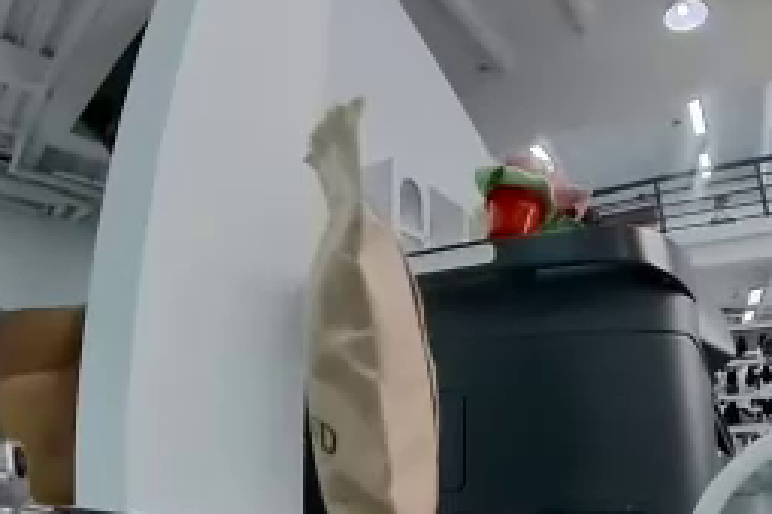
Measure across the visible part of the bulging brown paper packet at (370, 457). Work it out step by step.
Actual span ≈ 2.3 cm
Endpoints: (317, 461), (434, 453)
Apparent span = √((434 − 317)² + (461 − 453)²) = 117 px
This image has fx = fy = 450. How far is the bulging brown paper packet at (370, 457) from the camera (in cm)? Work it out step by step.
Depth = focal length × actual span ÷ apparent span = 450 × 2.3 ÷ 117 = 8.8 cm
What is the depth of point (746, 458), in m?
0.230
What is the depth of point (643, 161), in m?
5.622
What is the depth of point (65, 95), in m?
2.061
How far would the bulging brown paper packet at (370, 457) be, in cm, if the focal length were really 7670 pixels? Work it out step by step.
Depth = focal length × actual span ÷ apparent span = 7670 × 2.3 ÷ 117 = 150.8 cm
